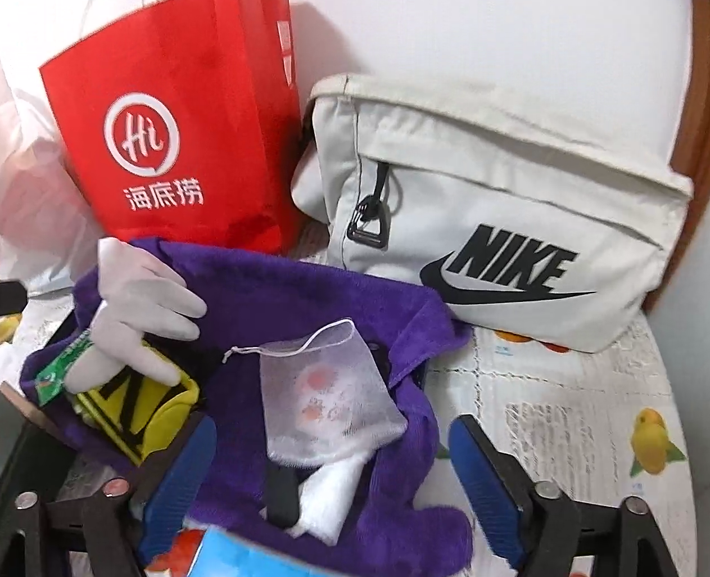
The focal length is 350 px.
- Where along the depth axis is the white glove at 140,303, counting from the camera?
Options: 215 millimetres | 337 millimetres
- 215 millimetres
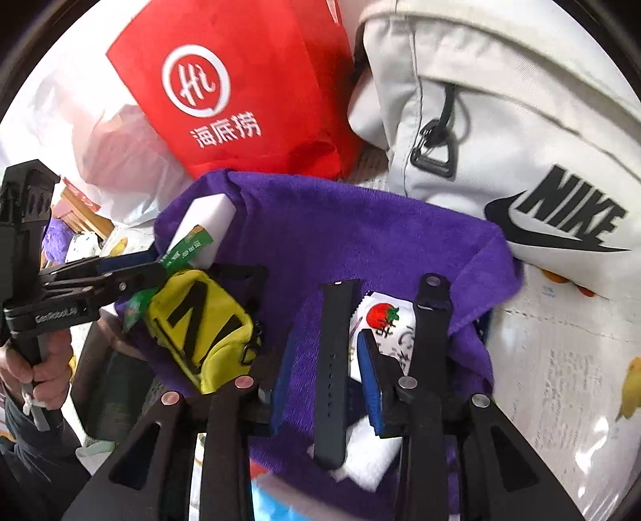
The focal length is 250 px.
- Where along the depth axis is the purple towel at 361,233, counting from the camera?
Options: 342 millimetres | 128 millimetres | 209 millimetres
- 209 millimetres
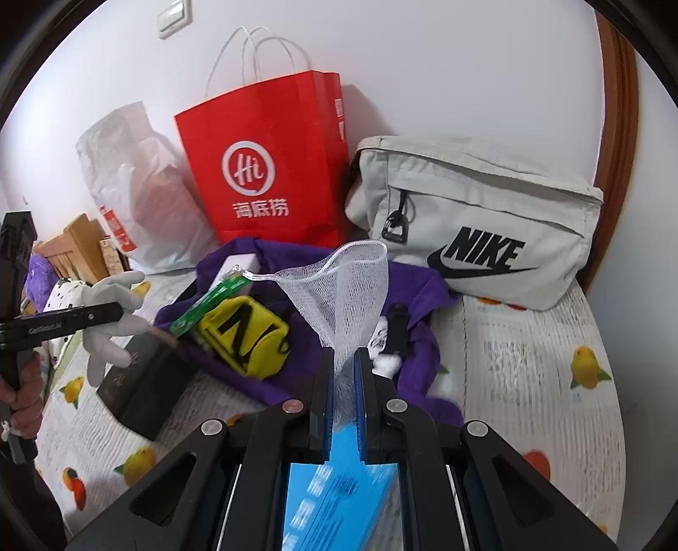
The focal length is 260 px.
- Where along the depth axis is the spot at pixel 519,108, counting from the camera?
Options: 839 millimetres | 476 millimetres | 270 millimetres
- 270 millimetres
